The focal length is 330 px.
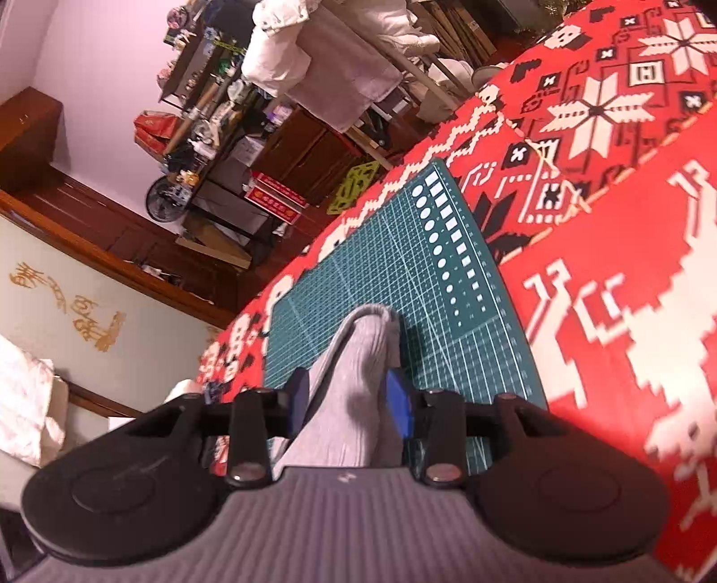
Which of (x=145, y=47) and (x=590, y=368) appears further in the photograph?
(x=145, y=47)

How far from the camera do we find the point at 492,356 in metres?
0.172

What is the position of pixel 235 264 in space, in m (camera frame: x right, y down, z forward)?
(-0.909, -0.244, 2.640)

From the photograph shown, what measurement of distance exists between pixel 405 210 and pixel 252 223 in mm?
2442

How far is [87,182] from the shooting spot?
2149 mm

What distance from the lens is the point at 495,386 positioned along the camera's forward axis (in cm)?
16.2

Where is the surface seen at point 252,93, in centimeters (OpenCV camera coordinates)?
(-49.2, -105.4, 147.1)

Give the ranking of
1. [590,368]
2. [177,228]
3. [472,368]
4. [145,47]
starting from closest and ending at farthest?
[590,368], [472,368], [145,47], [177,228]

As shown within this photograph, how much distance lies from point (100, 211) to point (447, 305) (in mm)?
2941

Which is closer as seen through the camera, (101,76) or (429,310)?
(429,310)

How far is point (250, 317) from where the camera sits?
53.8 centimetres

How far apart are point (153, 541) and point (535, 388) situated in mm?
166

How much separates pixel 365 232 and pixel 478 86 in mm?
1060

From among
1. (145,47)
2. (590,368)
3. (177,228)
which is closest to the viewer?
(590,368)

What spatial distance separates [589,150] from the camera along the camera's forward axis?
6.35 inches

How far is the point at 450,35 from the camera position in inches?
44.09

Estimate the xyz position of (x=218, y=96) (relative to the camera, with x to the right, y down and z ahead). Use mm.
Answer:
(-754, -1172, 1625)

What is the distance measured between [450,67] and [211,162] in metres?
1.450

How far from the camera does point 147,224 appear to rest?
8.109 ft

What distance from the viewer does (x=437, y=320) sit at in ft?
0.717

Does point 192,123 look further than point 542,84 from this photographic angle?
Yes

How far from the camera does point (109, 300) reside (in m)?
1.475

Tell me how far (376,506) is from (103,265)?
6.538 feet
